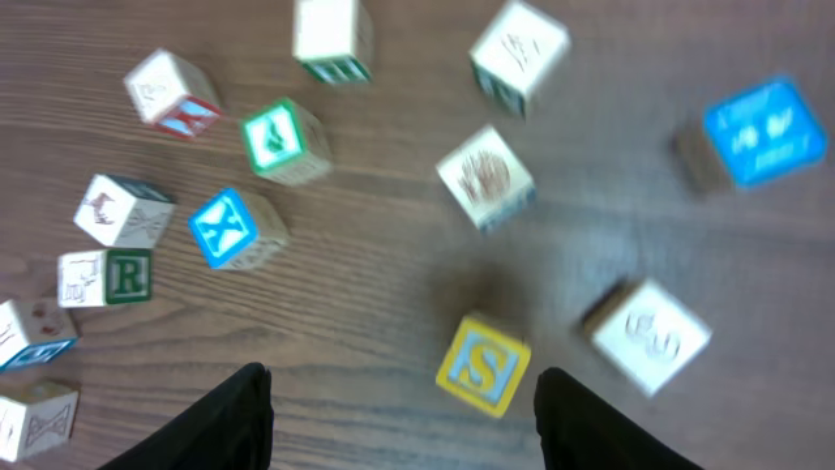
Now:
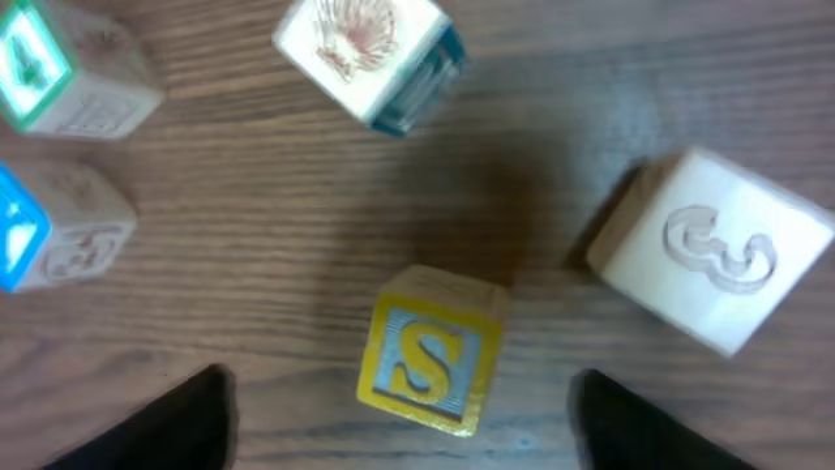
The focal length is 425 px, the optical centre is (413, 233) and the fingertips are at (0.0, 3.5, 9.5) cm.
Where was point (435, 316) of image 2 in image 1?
[494, 341]
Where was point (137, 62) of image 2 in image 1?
[325, 145]
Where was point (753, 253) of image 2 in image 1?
[669, 341]
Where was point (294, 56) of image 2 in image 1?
[445, 180]
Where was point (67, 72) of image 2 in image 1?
[299, 150]
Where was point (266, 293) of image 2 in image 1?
[369, 308]
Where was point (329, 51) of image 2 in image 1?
[467, 184]
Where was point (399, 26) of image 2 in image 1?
[509, 182]
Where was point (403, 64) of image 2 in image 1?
[505, 202]
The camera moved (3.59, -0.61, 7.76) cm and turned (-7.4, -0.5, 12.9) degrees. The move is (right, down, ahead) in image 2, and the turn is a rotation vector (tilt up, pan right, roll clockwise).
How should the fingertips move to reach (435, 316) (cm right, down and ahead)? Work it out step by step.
Same point in image 1: (494, 341)
Lens distortion: small
With the camera's turn undone = (494, 341) rotated by (7.4, 0.5, -12.9) degrees = (512, 264)
Parallax in x = 512 - 435 = 77 px
Pixels from centre = 512 - 413 = 99 px
Depth = (focal length * move right - pixels from centre * move ahead) / parallax = (425 * 3.59 - 99 * 7.76) / 77 = (1525.75 - 768.24) / 77 = 757.51 / 77 = 9.8 cm
Right of the camera = (x - centre x) * depth / focal length = (435 - 413) * 9.8 / 425 = 0.5 cm
Down from the camera = (y - centre y) * depth / focal length = (316 - 233) * 9.8 / 425 = 1.9 cm
Offset = (right, down, depth) - fingertips = (0.5, 1.9, 9.8) - (0.0, 3.5, 9.5) = (0.5, -1.6, 0.3) cm
Between the fingers? maybe
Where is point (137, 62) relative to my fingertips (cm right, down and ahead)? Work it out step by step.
Same point in image 1: (325, 145)
Lens distortion: small
With the camera's turn undone = (325, 145) rotated by (7.4, 0.5, -12.9) degrees = (302, 109)
Parallax in x = 302 - 137 = 165 px
Pixels from centre = 302 - 413 = -111 px
Depth = (focal length * move right - pixels from centre * move ahead) / parallax = (425 * 3.59 - (-111) * 7.76) / 165 = (1525.75 - (-861.36)) / 165 = 2387.11 / 165 = 14.5 cm
Right of the camera: about -9.6 cm
Down from the camera: about -5.9 cm
Offset = (right, down, depth) - fingertips = (-9.6, -5.9, 14.5) - (0.0, 3.5, 9.5) = (-9.6, -9.4, 5.0) cm
Between the fingers? no
